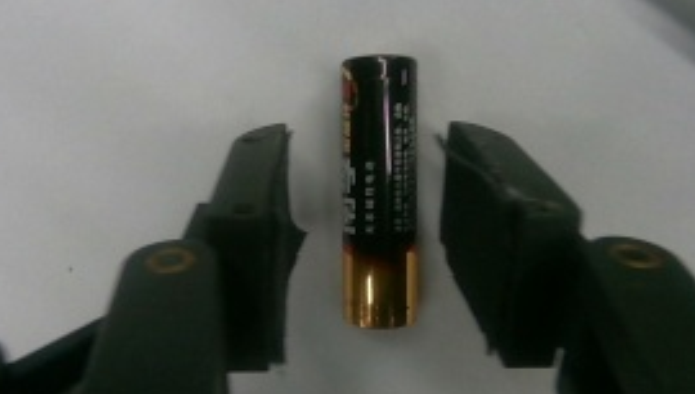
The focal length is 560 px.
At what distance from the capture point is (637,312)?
0.063 metres

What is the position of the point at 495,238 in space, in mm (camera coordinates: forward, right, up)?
(78, 20, -6)

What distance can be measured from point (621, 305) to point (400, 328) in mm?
57

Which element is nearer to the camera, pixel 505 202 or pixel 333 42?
pixel 505 202

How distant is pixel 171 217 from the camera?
116 millimetres

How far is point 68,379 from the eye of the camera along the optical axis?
66 mm

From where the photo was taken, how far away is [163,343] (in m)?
0.058

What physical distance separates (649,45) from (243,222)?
0.086 m

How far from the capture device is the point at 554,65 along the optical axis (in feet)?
0.359

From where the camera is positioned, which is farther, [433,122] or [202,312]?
[433,122]

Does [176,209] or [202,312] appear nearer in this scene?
[202,312]

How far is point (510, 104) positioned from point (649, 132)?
0.027 m

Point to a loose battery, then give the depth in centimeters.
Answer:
(377, 189), 10.0 centimeters

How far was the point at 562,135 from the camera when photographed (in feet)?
0.363

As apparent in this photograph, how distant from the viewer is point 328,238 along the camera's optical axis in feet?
0.376

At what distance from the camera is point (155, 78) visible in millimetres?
113

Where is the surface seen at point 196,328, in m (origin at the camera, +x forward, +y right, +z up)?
(0.060, -0.016, -0.014)

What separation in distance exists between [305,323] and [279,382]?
14 mm
